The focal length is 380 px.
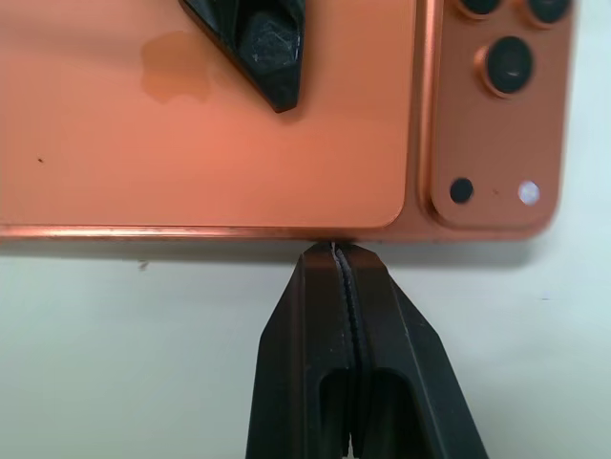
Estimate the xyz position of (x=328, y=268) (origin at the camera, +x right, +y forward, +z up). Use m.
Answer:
(0.006, 0.077, -0.008)

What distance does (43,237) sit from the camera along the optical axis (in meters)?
0.082

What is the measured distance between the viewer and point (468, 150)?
92 millimetres

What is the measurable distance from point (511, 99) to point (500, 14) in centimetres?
2.0

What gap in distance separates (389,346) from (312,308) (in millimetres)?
15

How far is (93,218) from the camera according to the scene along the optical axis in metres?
0.081

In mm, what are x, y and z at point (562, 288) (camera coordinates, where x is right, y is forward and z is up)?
(77, 109, -17)

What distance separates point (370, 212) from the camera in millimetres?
89

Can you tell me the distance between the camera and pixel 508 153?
9.4 cm

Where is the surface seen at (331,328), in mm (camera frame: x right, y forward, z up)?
(5, 63, -17)

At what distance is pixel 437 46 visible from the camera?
89 mm

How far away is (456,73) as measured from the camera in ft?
0.293

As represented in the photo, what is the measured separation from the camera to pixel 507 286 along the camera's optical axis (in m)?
0.107

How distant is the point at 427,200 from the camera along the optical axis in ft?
0.303

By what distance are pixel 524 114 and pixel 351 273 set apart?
2.42 inches

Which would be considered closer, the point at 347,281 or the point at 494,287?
the point at 347,281

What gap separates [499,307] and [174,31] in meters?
0.109

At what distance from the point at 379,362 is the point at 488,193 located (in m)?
0.058
